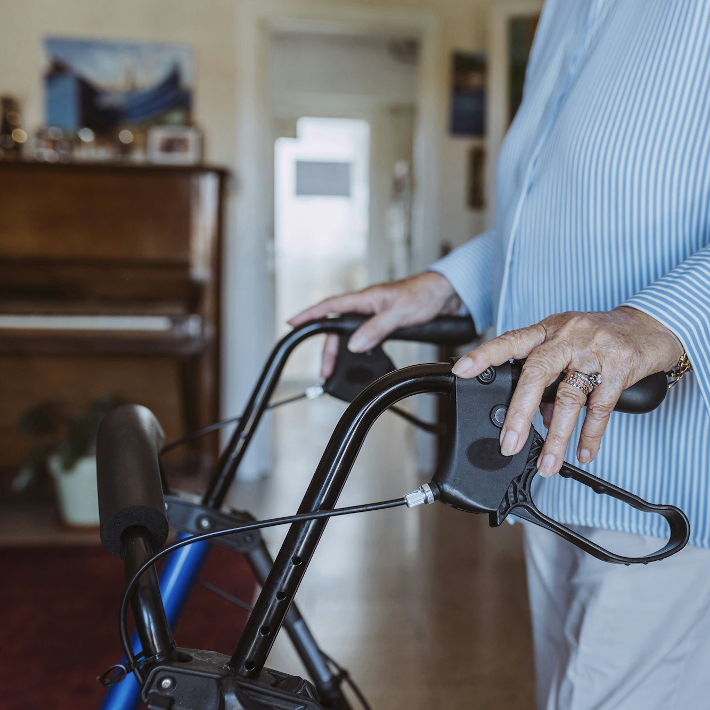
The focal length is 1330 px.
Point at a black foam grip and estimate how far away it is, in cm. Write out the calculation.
Location: (130, 476)
Opposite edges: (120, 557), (128, 404)
Apparent size = √((128 − 120)² + (557 − 404)²) = 153 px
Actual size ≈ 10.6 cm
Depth = focal length × actual size / apparent size = 1330 × 10.6 / 153 = 92.1 cm
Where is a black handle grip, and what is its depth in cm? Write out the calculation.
Location: (628, 396)
Opposite edges: (511, 378), (664, 397)
Apparent size = √((664 − 511)² + (397 − 378)²) = 154 px
Actual size ≈ 10.8 cm
Depth = focal length × actual size / apparent size = 1330 × 10.8 / 154 = 93.3 cm
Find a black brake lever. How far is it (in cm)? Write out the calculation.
Location: (515, 472)
Opposite edges: (451, 430), (669, 555)
Apparent size = √((669 − 451)² + (555 − 430)²) = 251 px
Actual size ≈ 16.6 cm
Depth = focal length × actual size / apparent size = 1330 × 16.6 / 251 = 88.0 cm
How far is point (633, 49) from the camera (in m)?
1.202
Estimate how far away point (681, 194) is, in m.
1.169
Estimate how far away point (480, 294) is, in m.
1.481
